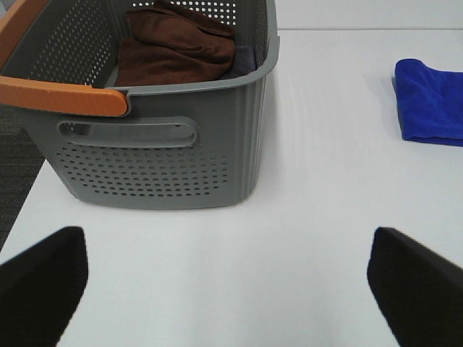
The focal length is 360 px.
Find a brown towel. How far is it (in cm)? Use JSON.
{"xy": [176, 47], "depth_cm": 53.4}
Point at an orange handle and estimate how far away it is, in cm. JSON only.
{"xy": [61, 97], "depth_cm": 27.2}
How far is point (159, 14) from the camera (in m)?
0.553
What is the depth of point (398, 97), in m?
0.522
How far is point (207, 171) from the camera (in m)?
0.358
